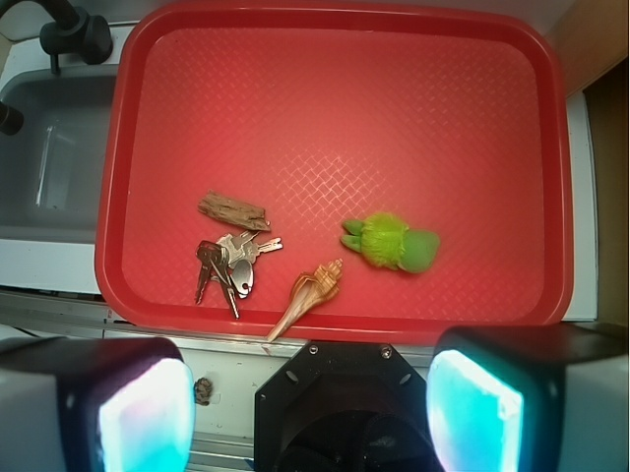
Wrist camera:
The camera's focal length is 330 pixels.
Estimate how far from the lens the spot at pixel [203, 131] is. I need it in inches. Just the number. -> 11.8
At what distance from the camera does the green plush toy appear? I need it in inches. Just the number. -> 10.4
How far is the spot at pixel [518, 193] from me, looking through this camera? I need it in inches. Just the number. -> 11.2
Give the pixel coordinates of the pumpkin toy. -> no pumpkin toy in view
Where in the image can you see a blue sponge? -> blue sponge not found
